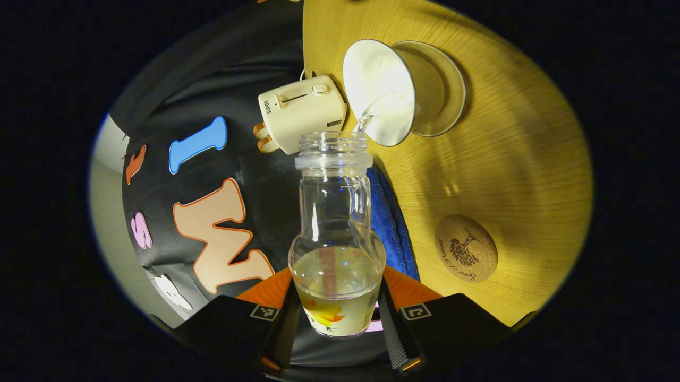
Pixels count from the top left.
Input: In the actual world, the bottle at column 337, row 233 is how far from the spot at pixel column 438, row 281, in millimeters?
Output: 259 mm or so.
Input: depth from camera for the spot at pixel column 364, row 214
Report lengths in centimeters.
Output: It's about 8.3 cm away.
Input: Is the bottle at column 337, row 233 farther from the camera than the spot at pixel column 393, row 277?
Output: nope
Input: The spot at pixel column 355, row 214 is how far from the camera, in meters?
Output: About 0.079 m from the camera.
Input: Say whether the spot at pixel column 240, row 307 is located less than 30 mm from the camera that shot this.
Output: nope
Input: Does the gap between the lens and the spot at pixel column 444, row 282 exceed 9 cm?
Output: yep
